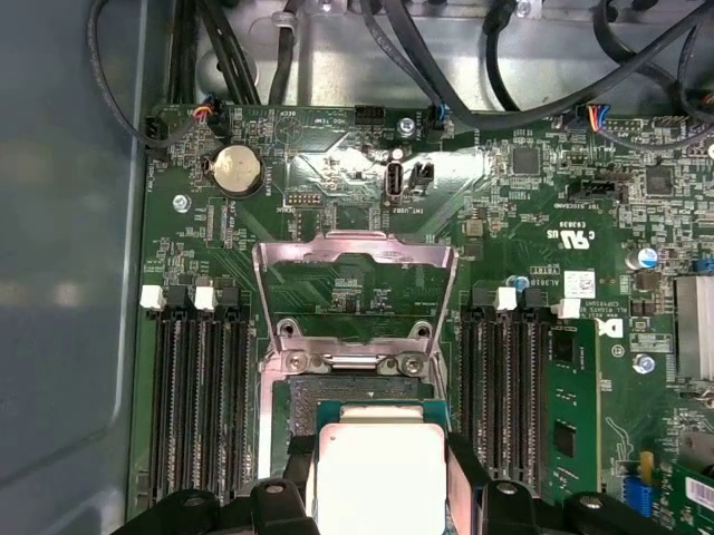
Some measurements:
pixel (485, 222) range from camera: 188 millimeters
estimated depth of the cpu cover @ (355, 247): 186 millimeters
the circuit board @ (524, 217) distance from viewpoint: 188 millimeters
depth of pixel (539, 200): 189 millimeters
